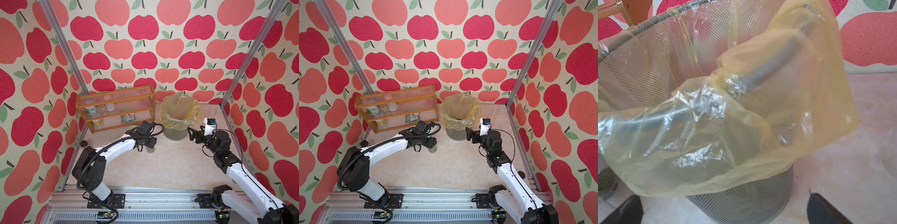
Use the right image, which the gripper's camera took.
<question>Before grasping the bin seen at (742,211), what lateral and vertical alignment move is needed? Answer in a sentence.</question>
<answer>To face the bin seen at (742,211) head-on, the hand should translate 2.5 centimetres to the right and 13.7 centimetres down.</answer>
